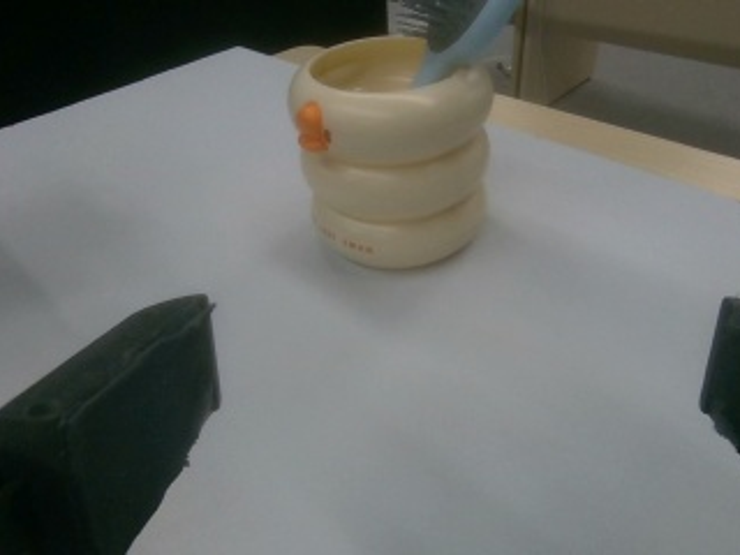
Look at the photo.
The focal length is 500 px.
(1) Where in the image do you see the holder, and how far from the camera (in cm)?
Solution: (396, 149), 22.9 centimeters
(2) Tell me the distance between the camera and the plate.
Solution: not in this picture
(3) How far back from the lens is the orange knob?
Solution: 23.2 centimeters
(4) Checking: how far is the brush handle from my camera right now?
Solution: 21.6 centimeters
